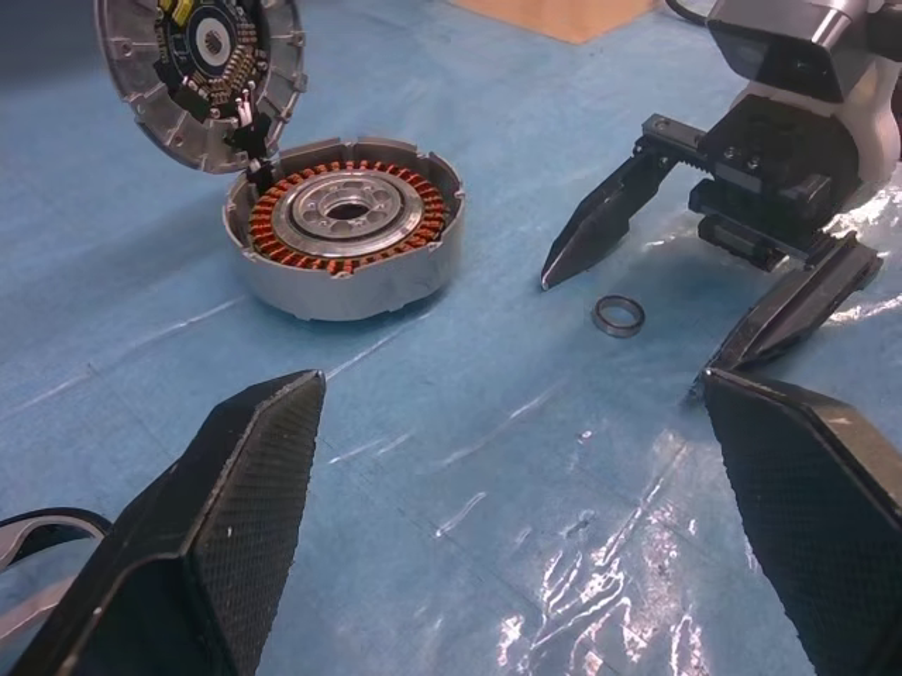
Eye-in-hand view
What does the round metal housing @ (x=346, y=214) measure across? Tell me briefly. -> About 3.4 inches.
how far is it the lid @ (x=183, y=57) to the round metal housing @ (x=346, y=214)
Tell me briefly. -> Estimated: 3.1 inches.
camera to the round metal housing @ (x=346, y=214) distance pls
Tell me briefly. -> Looks like 8.8 inches.
